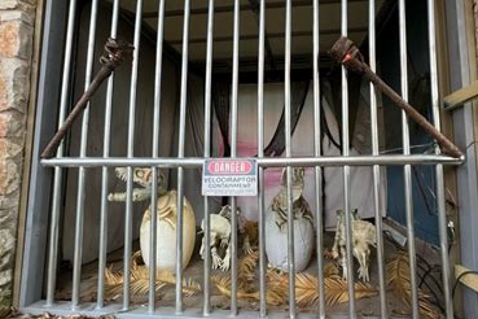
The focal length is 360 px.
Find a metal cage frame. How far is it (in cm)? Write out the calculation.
Position in the image: (55, 166)
Endpoints: (35, 135), (463, 162)
Size in pixels = √((463 - 35)² + (162 - 135)²) = 429 px
True size ≈ 269.0 cm
Distance from the camera = focal length · true size / size in pixels = 360 · 269.0 / 429 = 225.7 cm
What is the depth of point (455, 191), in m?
2.05
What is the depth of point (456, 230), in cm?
204.5
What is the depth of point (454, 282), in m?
2.01
